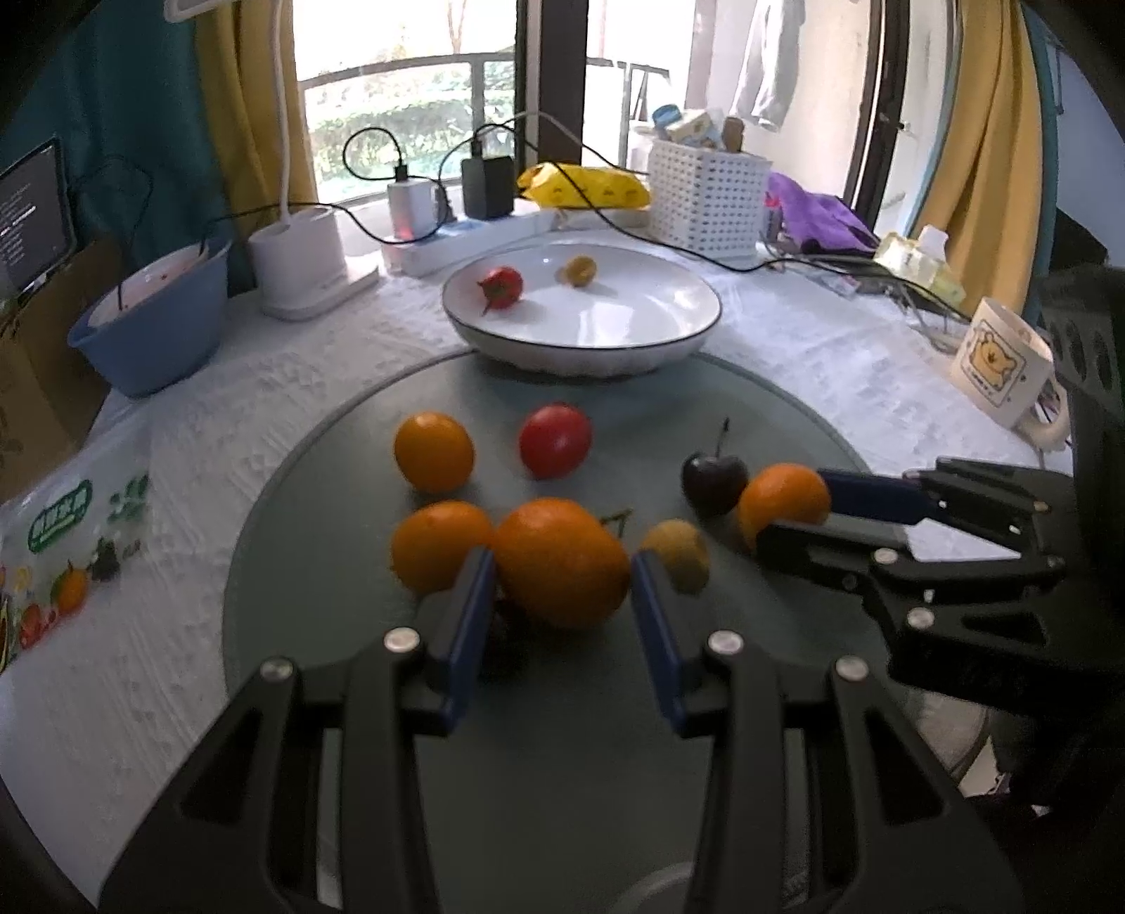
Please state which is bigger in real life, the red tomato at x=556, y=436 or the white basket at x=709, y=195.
white basket

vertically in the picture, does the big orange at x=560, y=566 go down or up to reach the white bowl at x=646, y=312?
up

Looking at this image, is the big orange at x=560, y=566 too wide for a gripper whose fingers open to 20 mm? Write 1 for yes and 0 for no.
1

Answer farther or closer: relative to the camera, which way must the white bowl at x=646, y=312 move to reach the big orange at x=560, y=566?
closer

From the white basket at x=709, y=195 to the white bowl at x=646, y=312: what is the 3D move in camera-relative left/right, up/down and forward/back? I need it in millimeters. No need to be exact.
left 78 / down 140 / back 44

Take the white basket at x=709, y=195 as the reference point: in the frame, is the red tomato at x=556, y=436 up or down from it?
down

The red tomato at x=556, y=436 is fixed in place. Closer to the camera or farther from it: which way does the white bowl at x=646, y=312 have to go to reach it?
closer

